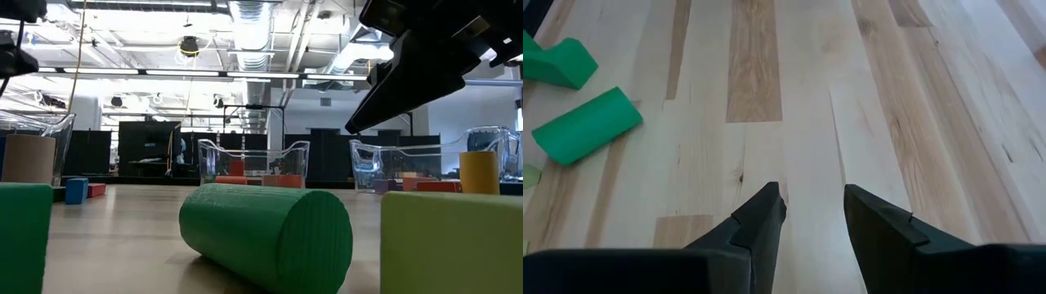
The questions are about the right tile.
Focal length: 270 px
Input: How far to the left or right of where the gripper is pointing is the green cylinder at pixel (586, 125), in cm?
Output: left by 14.9 cm
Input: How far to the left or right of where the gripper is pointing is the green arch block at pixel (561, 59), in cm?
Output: left by 18.7 cm
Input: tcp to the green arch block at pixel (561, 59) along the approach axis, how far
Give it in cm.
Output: 11.9 cm
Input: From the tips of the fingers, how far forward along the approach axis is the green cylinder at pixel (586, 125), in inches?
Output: 3.1 in
